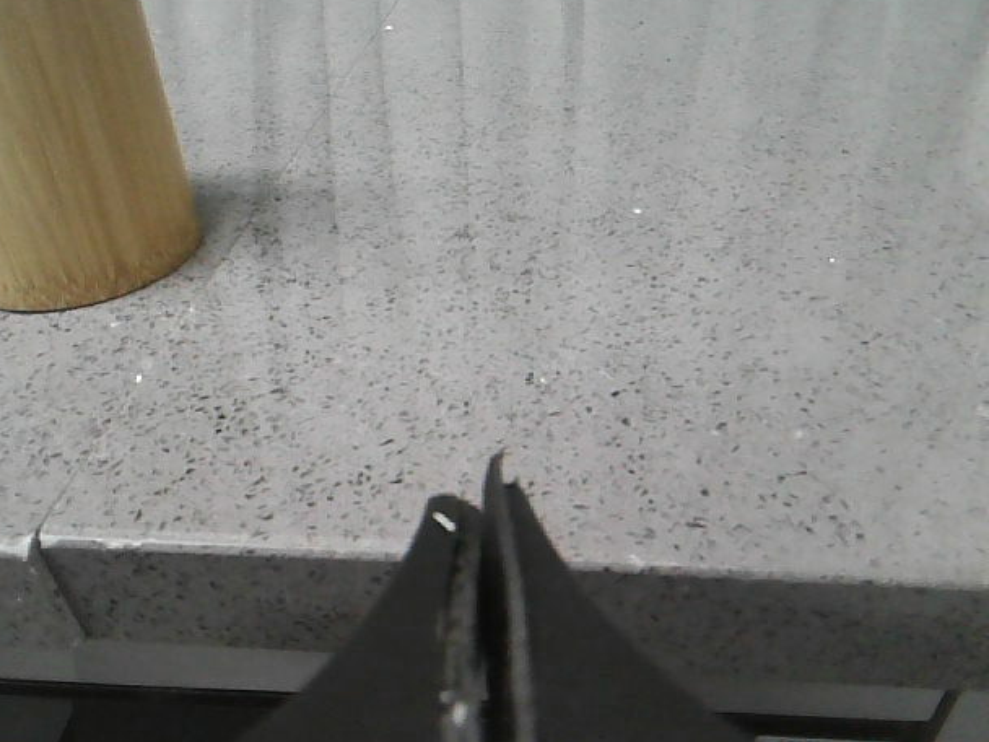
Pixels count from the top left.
How far is the bamboo cylinder near (x=69, y=191) from the fingertips, broken down into sideways, up-down and forward-back? Answer in a sentence.
Answer:
The TCP reaches the bamboo cylinder near (x=69, y=191) after a tool-frame translation of 12 centimeters left, 3 centimeters up and 15 centimeters forward.
